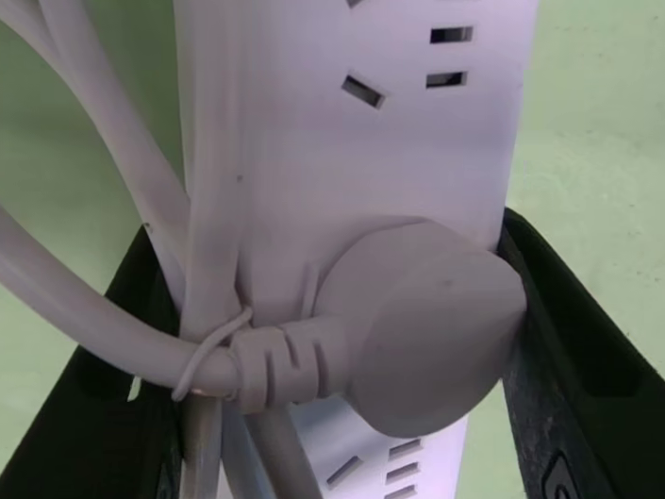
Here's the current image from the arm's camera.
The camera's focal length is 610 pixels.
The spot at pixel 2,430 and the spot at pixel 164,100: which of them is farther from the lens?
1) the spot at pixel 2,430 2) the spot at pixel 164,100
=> 1
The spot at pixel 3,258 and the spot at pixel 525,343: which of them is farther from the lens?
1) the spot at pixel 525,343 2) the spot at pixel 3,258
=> 1
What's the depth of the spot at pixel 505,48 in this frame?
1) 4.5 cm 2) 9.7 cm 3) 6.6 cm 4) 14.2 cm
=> 2
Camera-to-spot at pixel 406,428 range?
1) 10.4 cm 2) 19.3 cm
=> 1
